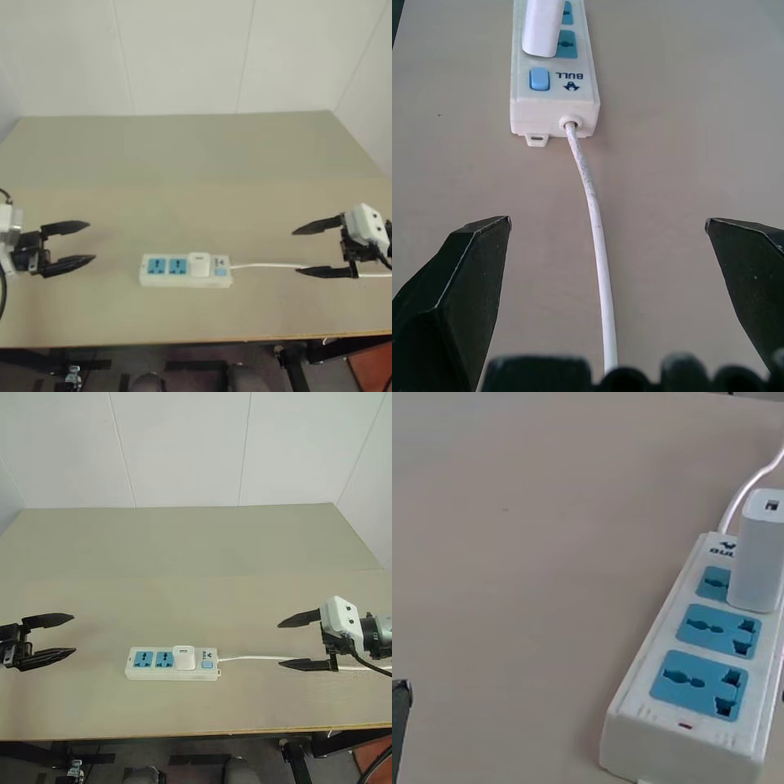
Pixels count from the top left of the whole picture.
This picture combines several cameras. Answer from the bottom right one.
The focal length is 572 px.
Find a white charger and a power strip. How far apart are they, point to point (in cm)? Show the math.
White charger: pixel (766, 553), depth ≈ 24.4 cm
Power strip: pixel (703, 671), depth ≈ 22.4 cm
Gap in the image plane ≈ 5.9 cm
Depth gap = 24.4 − 22.4 = 2.0 cm
Distance = √(gap in the image plane² + depth gap²) = √(5.9² + 2.0²) = 6.2 cm
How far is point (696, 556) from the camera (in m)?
0.299
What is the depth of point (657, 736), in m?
0.205
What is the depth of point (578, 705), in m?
0.259
